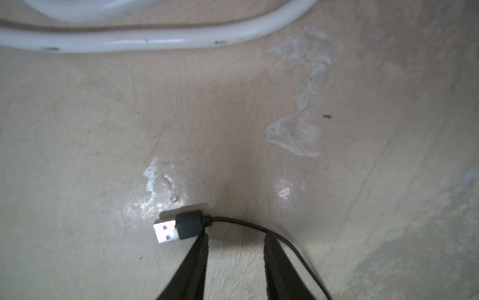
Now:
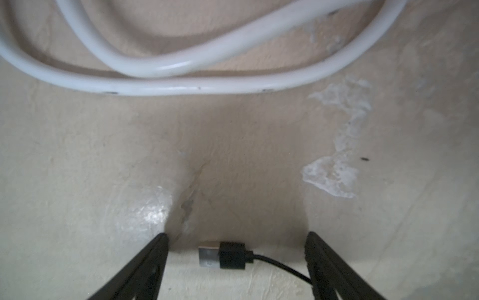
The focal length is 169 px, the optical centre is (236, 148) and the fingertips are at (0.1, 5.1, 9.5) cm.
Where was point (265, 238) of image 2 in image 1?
[232, 201]
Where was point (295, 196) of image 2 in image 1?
[260, 157]
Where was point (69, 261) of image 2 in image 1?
[33, 236]
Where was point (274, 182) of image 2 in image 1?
[238, 143]
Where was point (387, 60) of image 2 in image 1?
[345, 10]
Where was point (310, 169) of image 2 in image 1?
[273, 129]
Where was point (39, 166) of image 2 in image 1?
out of view
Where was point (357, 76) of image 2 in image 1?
[315, 27]
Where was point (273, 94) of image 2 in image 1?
[231, 49]
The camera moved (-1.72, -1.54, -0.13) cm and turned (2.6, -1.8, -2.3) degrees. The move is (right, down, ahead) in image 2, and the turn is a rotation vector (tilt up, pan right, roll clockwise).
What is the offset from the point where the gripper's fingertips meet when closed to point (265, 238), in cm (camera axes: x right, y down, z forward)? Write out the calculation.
Match in image 1: (232, 201)
Lens distortion: small
Without the rotation = (232, 201) rotated by (-2.6, 1.8, 2.3) degrees = (235, 209)
Parallax in x = 235 - 265 = -30 px
Pixels from centre = 235 - 236 = -1 px
Depth = (focal length * move right - pixels from centre * move ahead) / parallax = (169 * (-1.72) - (-1) * (-0.13)) / (-30) = (-290.68 - 0.13) / (-30) = -290.81 / (-30) = 9.7 cm
Right of the camera ≈ 1.6 cm
Down from the camera ≈ 4.8 cm
From the fingertips = (right, down, depth) - fingertips = (1.6, 4.8, 9.7) - (0.1, 5.1, 9.5) = (1.5, -0.3, 0.2) cm
Would closing now pinch that exact spot? yes
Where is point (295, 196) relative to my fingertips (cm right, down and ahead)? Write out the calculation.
Match in image 1: (260, 157)
Lens distortion: small
Without the rotation = (260, 157) rotated by (-2.6, 1.8, 2.3) degrees = (265, 166)
Parallax in x = 265 - 295 = -30 px
Pixels from centre = 265 - 236 = 29 px
Depth = (focal length * move right - pixels from centre * move ahead) / parallax = (169 * (-1.72) - 29 * (-0.13)) / (-30) = (-290.68 - (-3.77)) / (-30) = -286.91 / (-30) = 9.6 cm
Right of the camera ≈ 3.3 cm
Down from the camera ≈ 2.5 cm
From the fingertips = (right, down, depth) - fingertips = (3.3, 2.5, 9.6) - (0.1, 5.1, 9.5) = (3.2, -2.6, 0.1) cm
Would closing now pinch that exact spot? no
